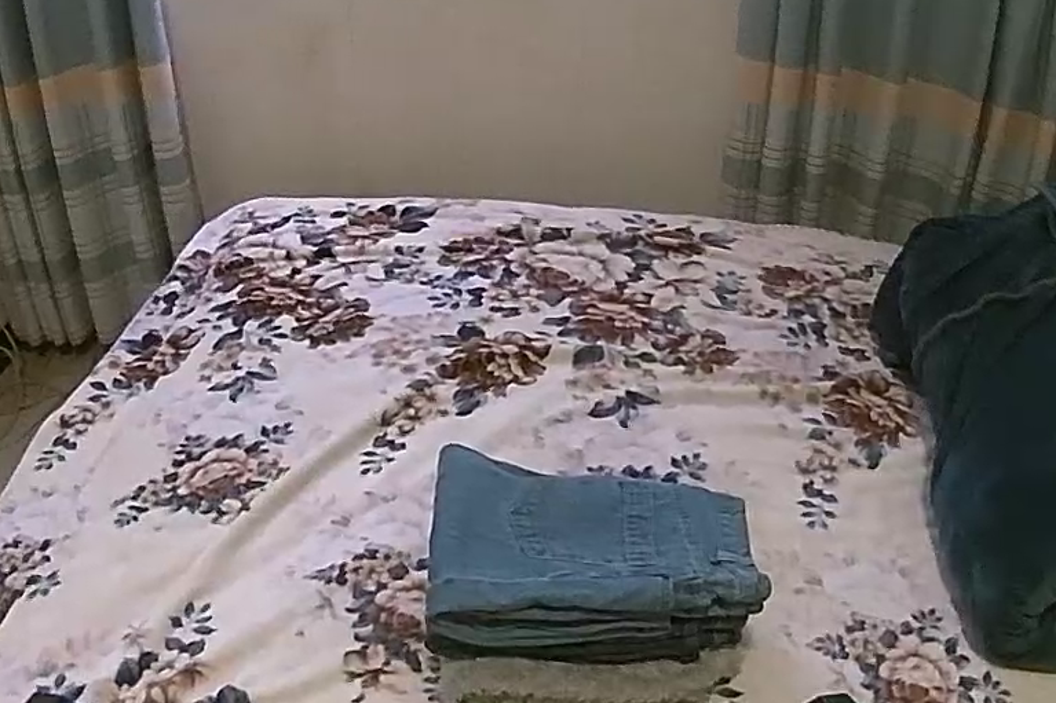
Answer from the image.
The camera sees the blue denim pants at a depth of 79.4 centimetres.
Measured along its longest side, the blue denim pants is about 31.5 centimetres.
